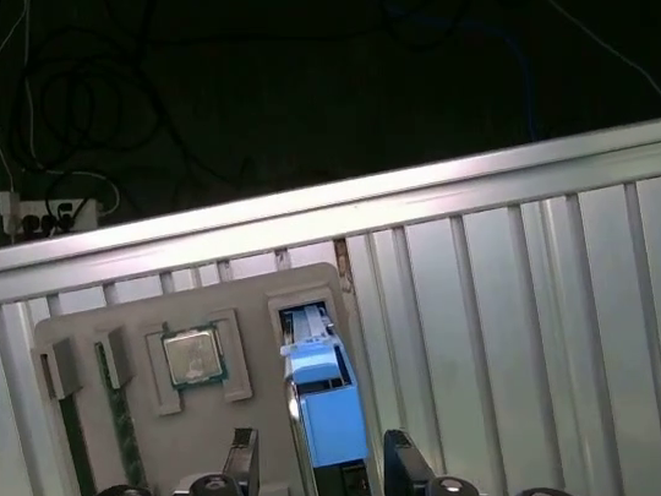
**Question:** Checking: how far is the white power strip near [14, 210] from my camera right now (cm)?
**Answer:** 113 cm or so.

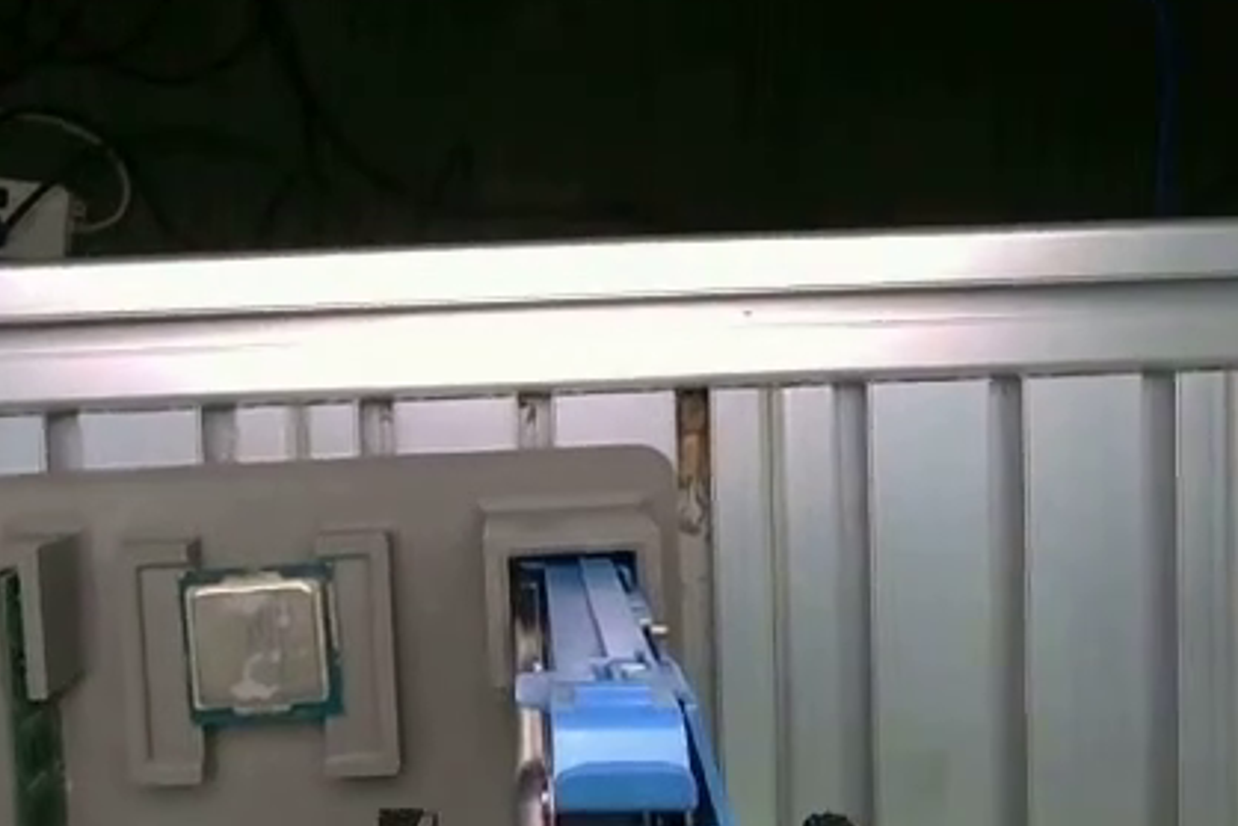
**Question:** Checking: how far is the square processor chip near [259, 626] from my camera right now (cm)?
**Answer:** 28 cm or so.

